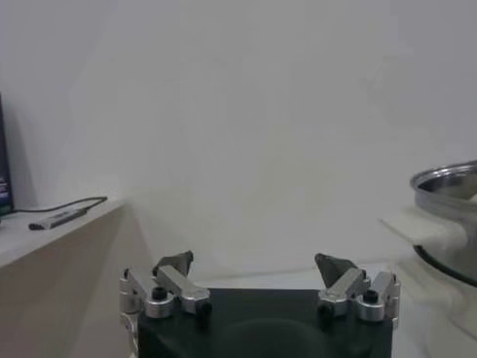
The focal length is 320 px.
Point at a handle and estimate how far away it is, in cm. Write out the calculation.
Pixel: (427, 231)
Edges: (388, 216), (465, 245)
Apparent size = √((465 − 388)² + (245 − 216)²) = 82 px
Real size ≈ 8.0 cm
Depth = focal length × real size ÷ apparent size = 320 × 8.0 ÷ 82 = 31.2 cm
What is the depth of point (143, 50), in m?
0.655
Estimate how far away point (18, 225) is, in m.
0.529
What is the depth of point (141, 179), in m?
0.687
